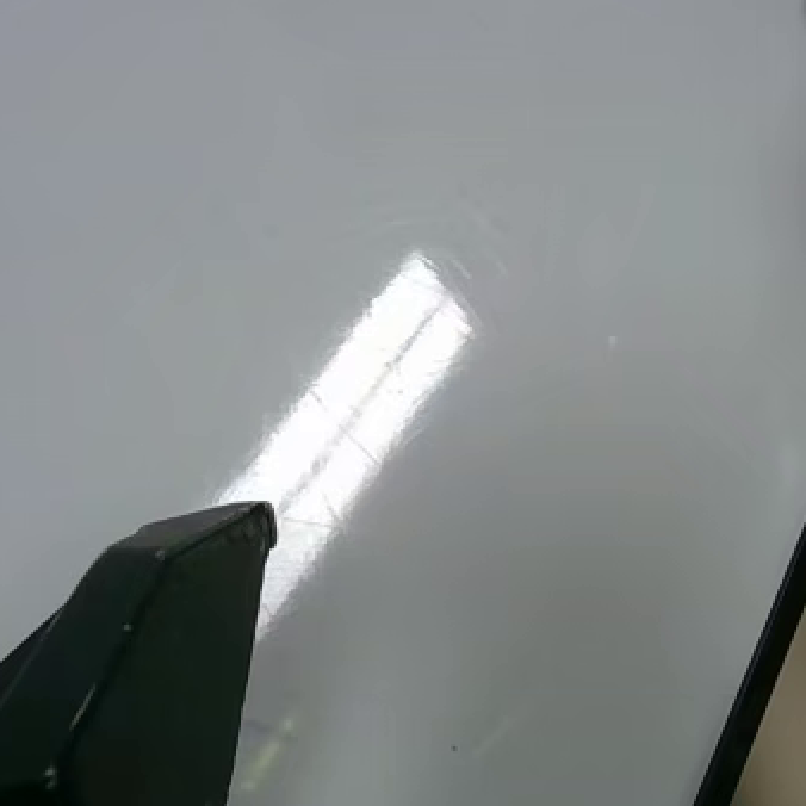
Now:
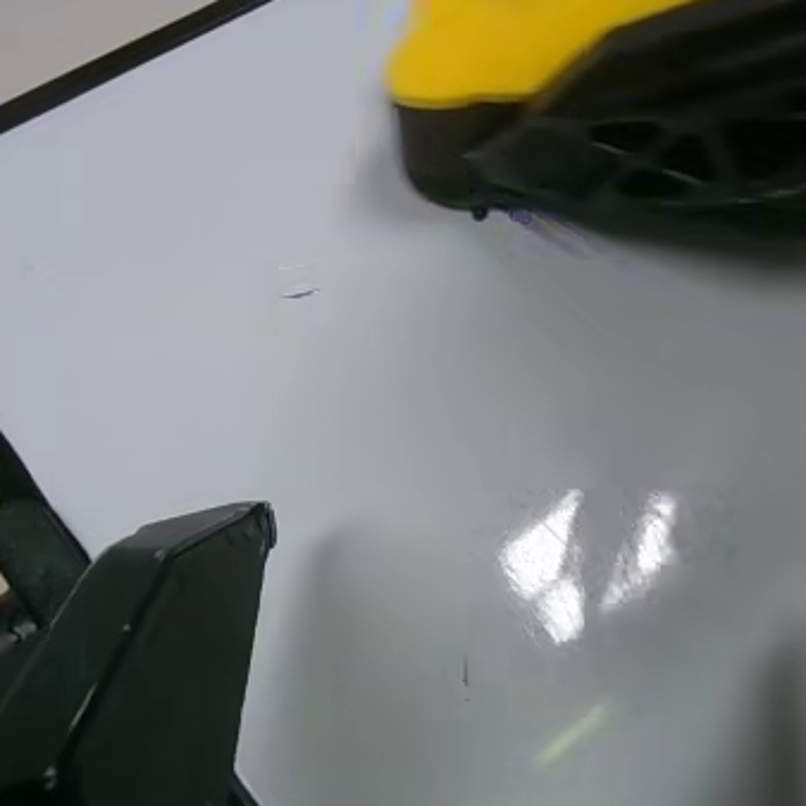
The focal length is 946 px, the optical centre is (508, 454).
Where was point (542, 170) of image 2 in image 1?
moved
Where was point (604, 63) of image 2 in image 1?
moved
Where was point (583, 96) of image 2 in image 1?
moved
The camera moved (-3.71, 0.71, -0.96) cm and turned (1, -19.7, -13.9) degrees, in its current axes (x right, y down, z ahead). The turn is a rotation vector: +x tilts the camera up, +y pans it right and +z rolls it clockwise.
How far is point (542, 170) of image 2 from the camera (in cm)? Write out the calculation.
Same point in image 1: it moved, so can't triangulate
Estimated depth ≈ 13.0 cm
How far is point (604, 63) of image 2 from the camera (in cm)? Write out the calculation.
Same point in image 1: it moved, so can't triangulate
Estimated depth ≈ 11.1 cm
